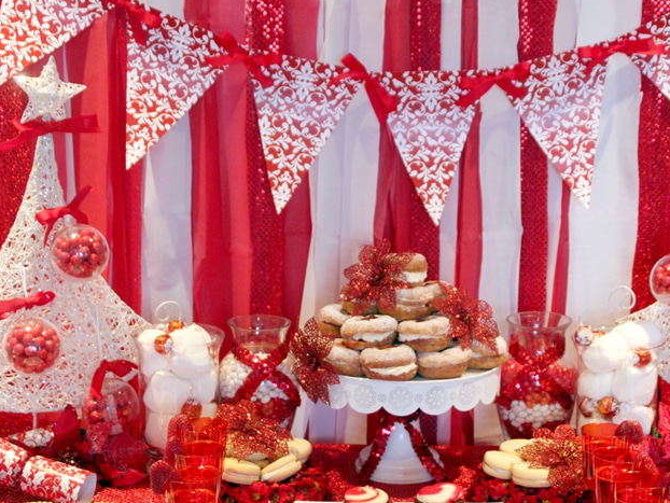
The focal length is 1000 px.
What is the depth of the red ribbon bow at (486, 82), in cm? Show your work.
Edges: (459, 87), (529, 74)
Real size ≈ 15.3 cm
Apparent size = √((529 − 459)² + (87 − 74)²) = 71 px
Distance = focal length × real size / apparent size = 1000 × 15.3 / 71 = 215.5 cm
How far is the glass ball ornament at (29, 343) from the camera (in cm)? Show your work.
Edges: (4, 346), (60, 346)
Real size ≈ 10.9 cm
Apparent size = 60 − 4 = 56 px
Distance = focal length × real size / apparent size = 1000 × 10.9 / 56 = 194.6 cm
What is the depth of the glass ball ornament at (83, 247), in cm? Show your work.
Edges: (50, 251), (109, 251)
Real size ≈ 11.7 cm
Apparent size = 109 − 50 = 59 px
Distance = focal length × real size / apparent size = 1000 × 11.7 / 59 = 198.3 cm
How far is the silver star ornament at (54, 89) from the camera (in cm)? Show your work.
Edges: (17, 85), (85, 85)
Real size ≈ 13.5 cm
Apparent size = 85 − 17 = 68 px
Distance = focal length × real size / apparent size = 1000 × 13.5 / 68 = 198.5 cm
